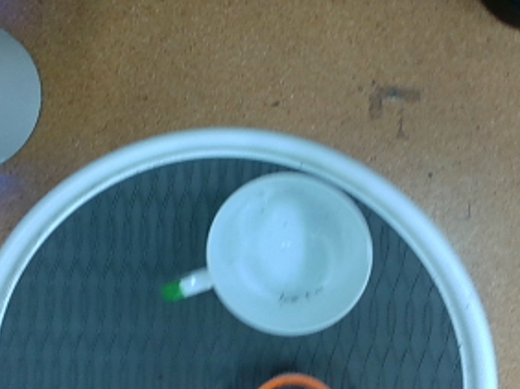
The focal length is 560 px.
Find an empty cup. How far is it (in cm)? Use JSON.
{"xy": [290, 255], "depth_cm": 31.7}
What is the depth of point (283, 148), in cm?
32.0
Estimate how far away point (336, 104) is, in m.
0.507
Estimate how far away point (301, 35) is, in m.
0.512
